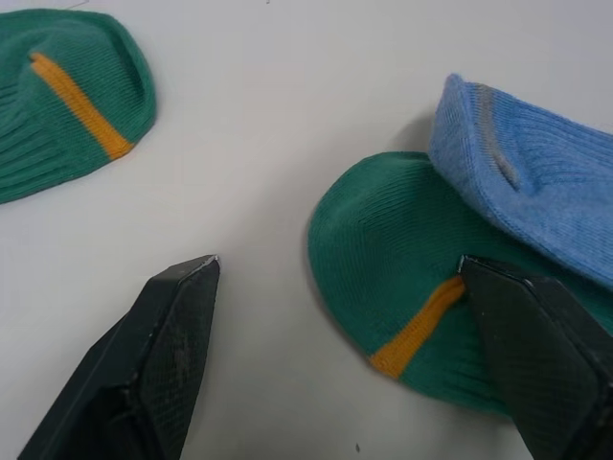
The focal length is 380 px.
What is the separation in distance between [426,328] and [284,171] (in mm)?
63

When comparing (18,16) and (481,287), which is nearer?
(481,287)

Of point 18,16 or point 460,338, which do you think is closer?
point 460,338

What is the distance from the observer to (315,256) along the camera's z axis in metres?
0.101

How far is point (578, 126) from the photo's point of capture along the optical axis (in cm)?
11.9

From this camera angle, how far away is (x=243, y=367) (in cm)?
9.6

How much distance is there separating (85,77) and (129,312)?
88 mm

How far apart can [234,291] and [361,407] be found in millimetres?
46

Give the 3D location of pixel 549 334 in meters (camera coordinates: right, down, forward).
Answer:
(0.042, 0.018, 0.065)

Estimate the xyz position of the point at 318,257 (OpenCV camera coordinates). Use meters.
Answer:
(0.003, 0.008, 0.101)

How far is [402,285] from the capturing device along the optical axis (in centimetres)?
9.9

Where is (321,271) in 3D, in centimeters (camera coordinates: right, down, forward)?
(0.4, 1.1, 10.0)

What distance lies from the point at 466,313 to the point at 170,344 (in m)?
0.071

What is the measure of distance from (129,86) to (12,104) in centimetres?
3.3

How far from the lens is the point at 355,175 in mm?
111

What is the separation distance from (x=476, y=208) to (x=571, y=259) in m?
0.027

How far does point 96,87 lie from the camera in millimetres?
117

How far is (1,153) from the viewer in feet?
0.360

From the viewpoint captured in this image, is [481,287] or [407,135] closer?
[481,287]

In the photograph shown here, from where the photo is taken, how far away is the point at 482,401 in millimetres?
89

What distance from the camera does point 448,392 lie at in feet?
0.299
